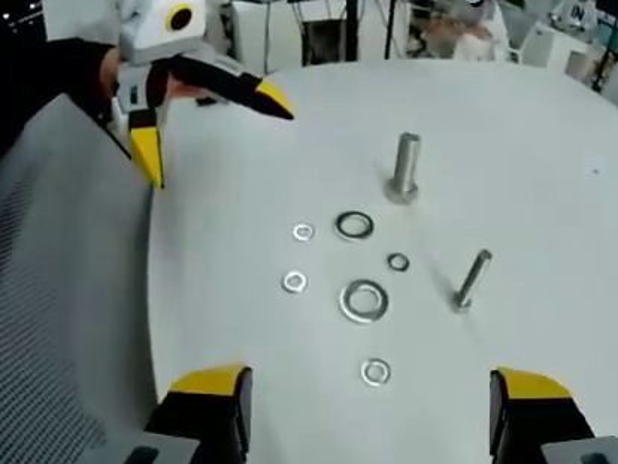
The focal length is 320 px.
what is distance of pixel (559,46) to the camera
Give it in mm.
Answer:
1948 mm
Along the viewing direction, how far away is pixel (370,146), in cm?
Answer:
36.5 cm
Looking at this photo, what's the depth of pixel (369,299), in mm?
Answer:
226 mm
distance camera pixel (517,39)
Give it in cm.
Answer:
201.6 cm
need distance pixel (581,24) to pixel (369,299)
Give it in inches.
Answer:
171.6 in
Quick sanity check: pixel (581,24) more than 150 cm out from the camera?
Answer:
yes
